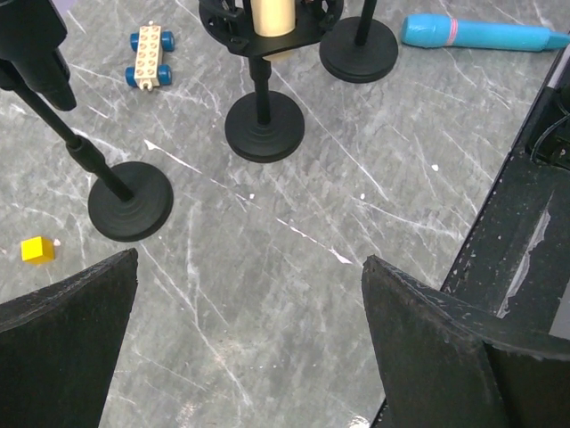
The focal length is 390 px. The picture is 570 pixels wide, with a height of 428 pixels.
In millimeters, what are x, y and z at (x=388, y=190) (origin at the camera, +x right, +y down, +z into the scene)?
(134, -30, 507)

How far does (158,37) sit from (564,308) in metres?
0.64

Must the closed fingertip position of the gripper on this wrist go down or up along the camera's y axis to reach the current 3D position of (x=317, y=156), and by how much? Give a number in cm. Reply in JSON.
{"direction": "up", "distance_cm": 9.6}

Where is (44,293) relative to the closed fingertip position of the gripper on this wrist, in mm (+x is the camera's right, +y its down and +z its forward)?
(-49, 2, -52)

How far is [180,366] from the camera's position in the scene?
42.8cm

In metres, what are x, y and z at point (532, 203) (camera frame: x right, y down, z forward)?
(0.311, -0.013, 0.498)

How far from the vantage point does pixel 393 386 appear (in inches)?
4.49

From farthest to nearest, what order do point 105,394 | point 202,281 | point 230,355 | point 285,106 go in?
point 285,106, point 202,281, point 230,355, point 105,394

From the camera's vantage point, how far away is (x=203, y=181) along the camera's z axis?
0.51 meters

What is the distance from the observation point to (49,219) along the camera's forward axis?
489 mm

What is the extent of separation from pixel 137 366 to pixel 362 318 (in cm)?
26.5

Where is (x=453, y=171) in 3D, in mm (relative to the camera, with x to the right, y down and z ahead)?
(221, -55, 516)

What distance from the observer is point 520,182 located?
1.672 ft

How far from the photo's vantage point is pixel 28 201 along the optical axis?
498mm

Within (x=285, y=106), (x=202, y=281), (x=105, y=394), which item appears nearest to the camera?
(x=105, y=394)

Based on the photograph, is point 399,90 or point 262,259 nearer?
point 262,259

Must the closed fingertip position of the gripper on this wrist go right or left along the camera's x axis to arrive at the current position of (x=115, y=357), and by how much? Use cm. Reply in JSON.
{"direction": "left", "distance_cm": 4.4}

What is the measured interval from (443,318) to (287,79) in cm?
53.0

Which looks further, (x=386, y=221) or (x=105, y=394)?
(x=386, y=221)

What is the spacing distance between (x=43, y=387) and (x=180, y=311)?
1.250 feet

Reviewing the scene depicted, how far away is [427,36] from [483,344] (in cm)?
58.8

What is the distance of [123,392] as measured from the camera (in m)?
0.42

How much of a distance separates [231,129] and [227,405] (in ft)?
1.12

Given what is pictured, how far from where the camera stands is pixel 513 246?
1.570 feet

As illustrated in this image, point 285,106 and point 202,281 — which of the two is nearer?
point 202,281

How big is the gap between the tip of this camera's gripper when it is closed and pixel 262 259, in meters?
0.33

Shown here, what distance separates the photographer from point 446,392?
8.1cm
